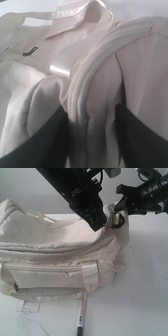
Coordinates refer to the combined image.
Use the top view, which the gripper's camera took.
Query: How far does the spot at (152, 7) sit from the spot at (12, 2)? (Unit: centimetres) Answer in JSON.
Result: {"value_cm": 46.1}
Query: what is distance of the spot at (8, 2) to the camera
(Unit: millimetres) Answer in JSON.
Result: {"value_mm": 597}
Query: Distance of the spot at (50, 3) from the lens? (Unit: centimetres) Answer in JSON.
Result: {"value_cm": 47.2}
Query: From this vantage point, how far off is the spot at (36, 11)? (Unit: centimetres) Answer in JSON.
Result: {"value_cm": 49.6}
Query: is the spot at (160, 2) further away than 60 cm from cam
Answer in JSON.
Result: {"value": false}
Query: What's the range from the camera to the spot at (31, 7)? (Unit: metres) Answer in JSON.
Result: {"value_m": 0.514}
